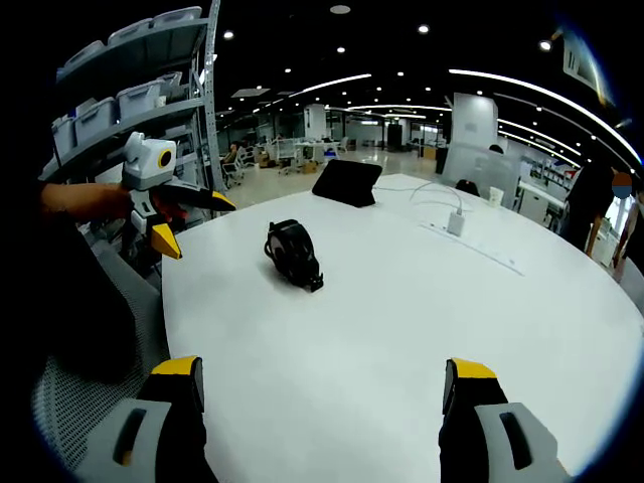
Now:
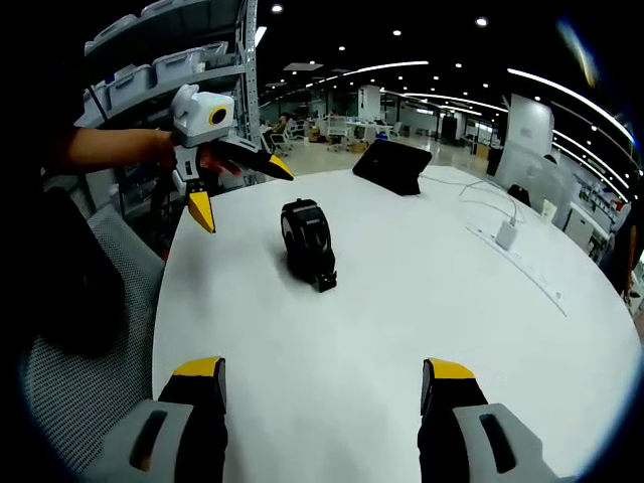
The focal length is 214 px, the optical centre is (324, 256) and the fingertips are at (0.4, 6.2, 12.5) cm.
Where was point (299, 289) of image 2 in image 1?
[292, 293]
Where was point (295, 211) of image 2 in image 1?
[282, 230]
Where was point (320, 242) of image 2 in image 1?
[307, 250]
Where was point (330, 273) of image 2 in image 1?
[317, 275]
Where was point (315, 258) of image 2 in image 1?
[304, 264]
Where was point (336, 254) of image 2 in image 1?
[319, 260]
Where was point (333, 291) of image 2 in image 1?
[322, 291]
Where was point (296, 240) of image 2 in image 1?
[286, 253]
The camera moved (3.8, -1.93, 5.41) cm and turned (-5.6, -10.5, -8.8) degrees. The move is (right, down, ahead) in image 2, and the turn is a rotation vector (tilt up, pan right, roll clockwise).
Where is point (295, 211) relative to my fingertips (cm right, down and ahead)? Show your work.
Match in image 1: (282, 230)
Lens distortion: small
With the camera's turn undone = (282, 230) rotated by (5.6, 10.5, 8.8) degrees = (327, 206)
Disparity in x = 327 - 295 = 32 px
Pixels from centre = 327 - 324 = 3 px
Depth = (focal length · move right - pixels from centre · move ahead) / disparity = (214 · 3.8 - 3 · 5.41) / 32 = (813.2 - 16.23) / 32 = 796.97 / 32 = 24.9 cm
Right of the camera = (x - centre x) · depth / focal length = (295 - 324) · 24.9 / 214 = -3.4 cm
Down from the camera = (y - centre y) · depth / focal length = (211 - 256) · 24.9 / 214 = -5.2 cm
From the fingertips = (right, down, depth) - fingertips = (-3.4, -5.2, 24.9) - (0.4, 6.2, 12.5) = (-3.8, -11.4, 12.4) cm
Between the fingers? no
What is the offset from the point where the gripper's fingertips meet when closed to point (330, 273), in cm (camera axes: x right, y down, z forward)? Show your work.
Match in image 1: (317, 275)
Lens distortion: small
With the camera's turn undone = (317, 275) rotated by (5.6, 10.5, 8.8) degrees = (355, 256)
Disparity in x = 355 - 330 = 25 px
Pixels from centre = 355 - 324 = 31 px
Depth = (focal length · move right - pixels from centre · move ahead) / disparity = (214 · 3.8 - 31 · 5.41) / 25 = (813.2 - 167.71) / 25 = 645.49 / 25 = 25.8 cm
Right of the camera = (x - centre x) · depth / focal length = (330 - 324) · 25.8 / 214 = 0.7 cm
Down from the camera = (y - centre y) · depth / focal length = (273 - 256) · 25.8 / 214 = 2.0 cm
From the fingertips = (right, down, depth) - fingertips = (0.7, 2.0, 25.8) - (0.4, 6.2, 12.5) = (0.3, -4.2, 13.3) cm
Between the fingers? no
